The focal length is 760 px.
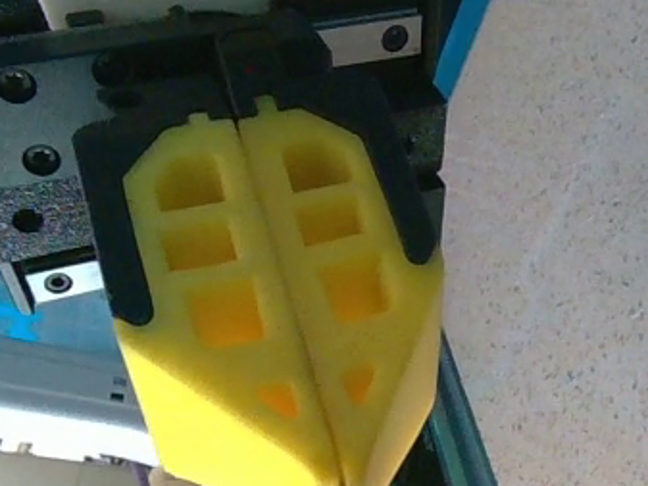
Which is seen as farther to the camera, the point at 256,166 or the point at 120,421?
the point at 120,421

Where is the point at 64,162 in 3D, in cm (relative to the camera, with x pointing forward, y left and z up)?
(14.7, 4.9, 1.5)

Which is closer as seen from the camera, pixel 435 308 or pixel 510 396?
pixel 435 308

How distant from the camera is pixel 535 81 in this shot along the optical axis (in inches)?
19.16

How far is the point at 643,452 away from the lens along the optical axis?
30.4cm

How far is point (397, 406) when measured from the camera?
0.106 metres

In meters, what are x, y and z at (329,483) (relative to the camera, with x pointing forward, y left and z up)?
(0.099, -0.001, -0.032)

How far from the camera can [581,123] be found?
1.367 ft

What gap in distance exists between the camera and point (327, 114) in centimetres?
12.9

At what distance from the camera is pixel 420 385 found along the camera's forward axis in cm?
11.3

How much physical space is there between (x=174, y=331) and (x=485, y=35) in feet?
1.750

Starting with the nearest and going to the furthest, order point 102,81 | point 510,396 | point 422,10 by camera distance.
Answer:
point 102,81 < point 422,10 < point 510,396

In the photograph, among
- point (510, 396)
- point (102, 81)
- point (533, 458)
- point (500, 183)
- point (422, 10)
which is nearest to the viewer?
point (102, 81)

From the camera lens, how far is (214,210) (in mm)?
117

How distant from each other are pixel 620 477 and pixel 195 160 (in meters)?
0.269

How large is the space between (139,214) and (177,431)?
0.109 feet

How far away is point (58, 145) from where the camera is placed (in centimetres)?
14.5

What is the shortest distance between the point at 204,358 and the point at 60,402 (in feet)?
1.216

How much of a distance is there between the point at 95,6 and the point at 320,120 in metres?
0.053

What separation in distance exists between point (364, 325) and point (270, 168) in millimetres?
31

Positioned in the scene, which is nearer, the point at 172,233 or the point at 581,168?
the point at 172,233

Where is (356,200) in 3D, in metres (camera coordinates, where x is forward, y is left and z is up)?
(0.120, -0.005, 0.007)

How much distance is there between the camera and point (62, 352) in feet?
1.504
